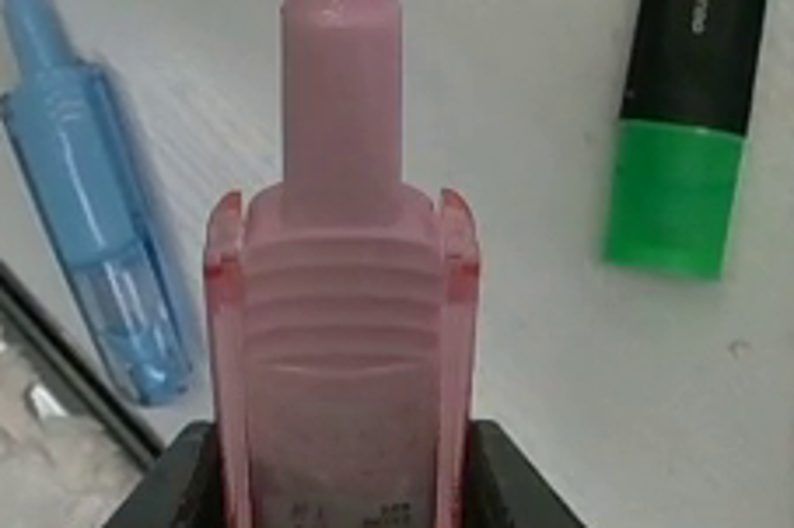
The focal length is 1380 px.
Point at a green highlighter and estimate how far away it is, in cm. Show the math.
Pixel: (701, 19)
Opposite edges: (638, 23), (759, 42)
Span in the image = sqrt((759 - 638)^2 + (42 - 23)^2) = 122 px
True span ≈ 2.6 cm
Distance = focal length * true span / span in the image = 1380 * 2.6 / 122 = 29.4 cm
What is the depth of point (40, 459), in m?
0.334
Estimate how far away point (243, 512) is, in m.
0.138
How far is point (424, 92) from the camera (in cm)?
32.0
